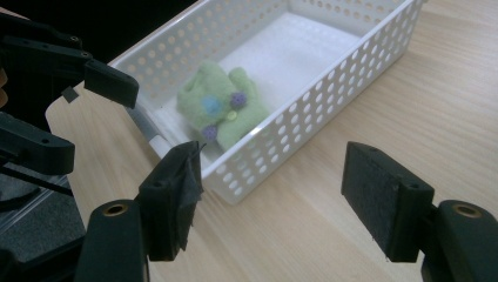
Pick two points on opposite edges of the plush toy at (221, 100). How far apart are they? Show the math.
True span ≈ 8.1 cm
Endpoints: (193, 127), (247, 77)
Span in pixels = √((247 − 193)² + (127 − 77)²) = 74 px
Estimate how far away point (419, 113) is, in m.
0.24
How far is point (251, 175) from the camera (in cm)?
22.6
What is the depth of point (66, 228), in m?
1.15
